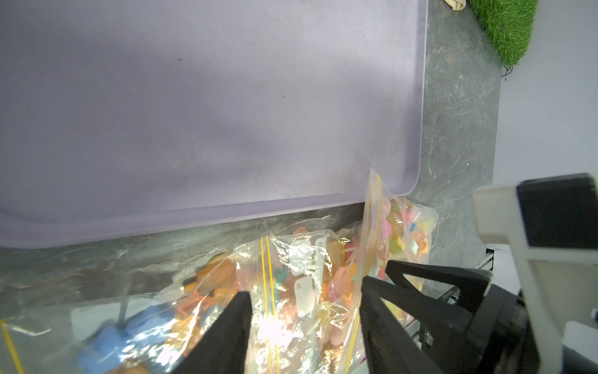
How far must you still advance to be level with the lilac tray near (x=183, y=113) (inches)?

3.1 in

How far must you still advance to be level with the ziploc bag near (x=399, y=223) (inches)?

5.9 in

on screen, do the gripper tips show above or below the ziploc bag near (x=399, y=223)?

Below

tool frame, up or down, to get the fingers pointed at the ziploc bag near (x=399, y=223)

Down

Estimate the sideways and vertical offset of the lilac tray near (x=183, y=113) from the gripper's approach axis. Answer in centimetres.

Left 7.6 cm, up 6.5 cm

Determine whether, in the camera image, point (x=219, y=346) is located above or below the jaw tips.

Below

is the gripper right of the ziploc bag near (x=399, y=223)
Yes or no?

No

